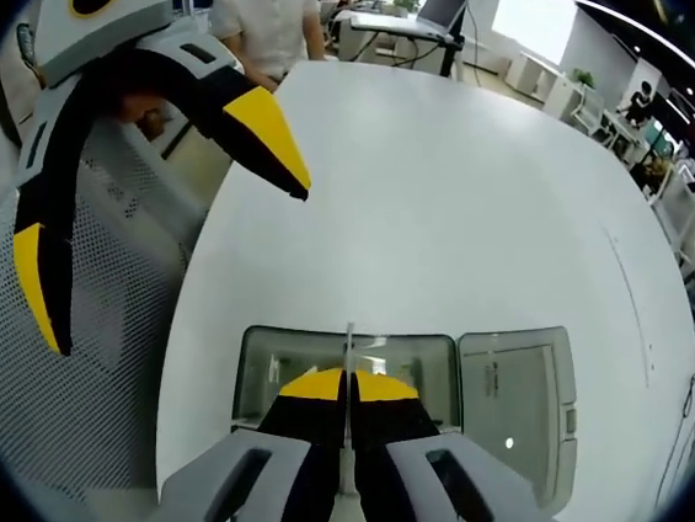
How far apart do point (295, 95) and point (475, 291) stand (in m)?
0.400

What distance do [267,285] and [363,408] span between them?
13.9cm

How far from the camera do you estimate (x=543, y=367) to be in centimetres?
14.1

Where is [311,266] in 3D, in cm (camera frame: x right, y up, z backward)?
(-2.8, -0.4, -20.5)

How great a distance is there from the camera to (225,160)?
4.689 ft

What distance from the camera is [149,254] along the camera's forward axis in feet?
0.596

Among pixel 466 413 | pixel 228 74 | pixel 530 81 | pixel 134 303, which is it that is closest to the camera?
pixel 228 74

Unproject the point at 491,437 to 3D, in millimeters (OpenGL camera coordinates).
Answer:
(90, -111, -117)

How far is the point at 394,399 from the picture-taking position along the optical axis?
8.2cm

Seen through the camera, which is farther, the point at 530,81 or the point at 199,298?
the point at 530,81

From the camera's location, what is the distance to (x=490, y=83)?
9.275 feet

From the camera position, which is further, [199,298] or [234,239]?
[234,239]

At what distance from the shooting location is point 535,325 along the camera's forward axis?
0.612ft

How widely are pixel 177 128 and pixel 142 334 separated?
85.62 inches

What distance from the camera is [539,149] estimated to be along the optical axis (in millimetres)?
365

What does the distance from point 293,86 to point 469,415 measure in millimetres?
522

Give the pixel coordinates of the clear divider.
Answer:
[348, 352]

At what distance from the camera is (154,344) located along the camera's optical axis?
180mm
